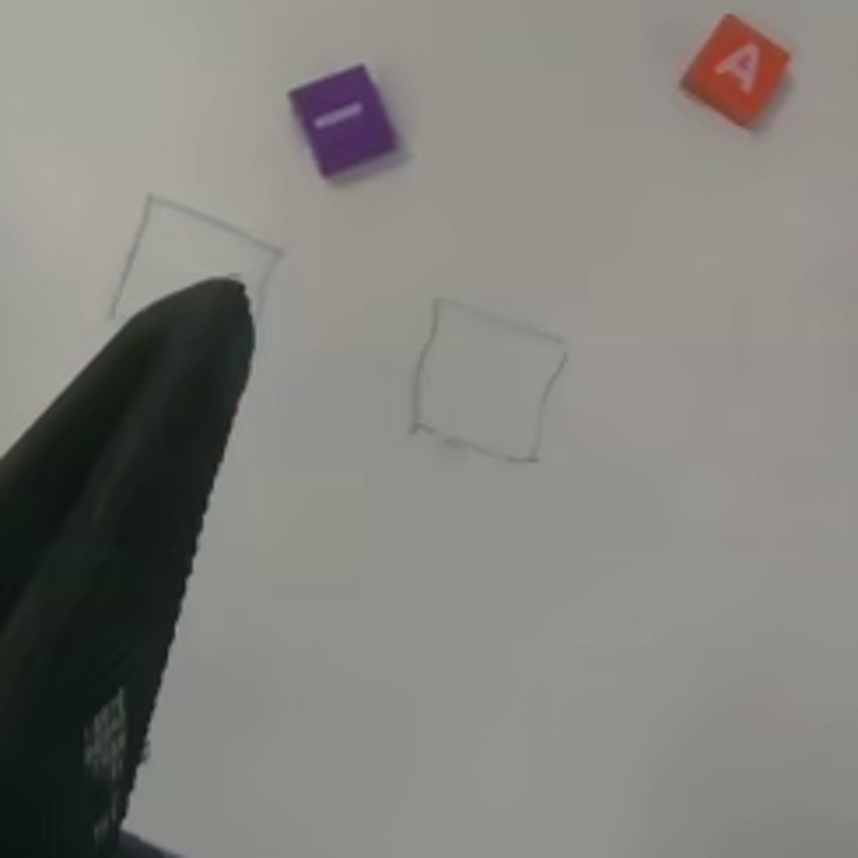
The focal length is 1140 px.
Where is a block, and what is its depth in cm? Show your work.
Position in the image: (733, 82)
Opposite edges: (716, 106), (762, 36)
Size in the image = √((762 - 716)² + (106 - 36)²) = 84 px
Physical size ≈ 3.2 cm
Depth = focal length · physical size / size in the image = 1140 · 3.2 / 84 = 43.4 cm
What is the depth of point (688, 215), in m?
0.434
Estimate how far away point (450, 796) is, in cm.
39.9
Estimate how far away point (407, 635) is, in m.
0.403
